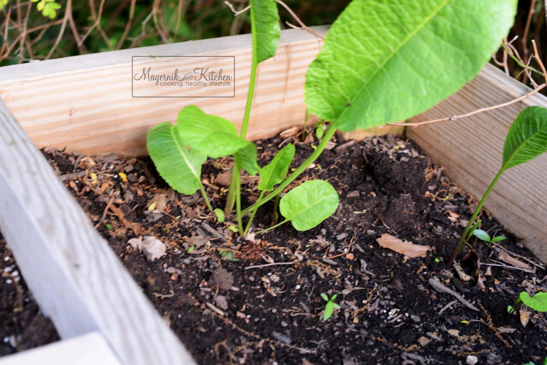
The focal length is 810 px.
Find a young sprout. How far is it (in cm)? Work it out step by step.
Position in the image: (487, 237)
Edge pixels: (473, 233), (502, 240)
Size in pixels = √((502 − 473)² + (240 − 233)²) = 30 px
True size ≈ 3.1 cm
Depth = focal length × true size / size in pixels = 810 × 3.1 / 30 = 83.7 cm
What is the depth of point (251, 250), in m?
0.775
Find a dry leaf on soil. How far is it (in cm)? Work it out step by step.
Position in the image: (403, 246)
Edge pixels: (376, 238), (427, 253)
Size in pixels = √((427 − 376)² + (253 − 238)²) = 53 px
True size ≈ 5.3 cm
Depth = focal length × true size / size in pixels = 810 × 5.3 / 53 = 81.0 cm
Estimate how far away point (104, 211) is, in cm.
77.2
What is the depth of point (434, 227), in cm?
86.1
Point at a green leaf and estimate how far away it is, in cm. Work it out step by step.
Position in the image: (174, 158)
Edge pixels: (154, 127), (195, 191)
Size in pixels = √((195 − 154)² + (191 − 127)²) = 76 px
True size ≈ 7.4 cm
Depth = focal length × true size / size in pixels = 810 × 7.4 / 76 = 78.9 cm
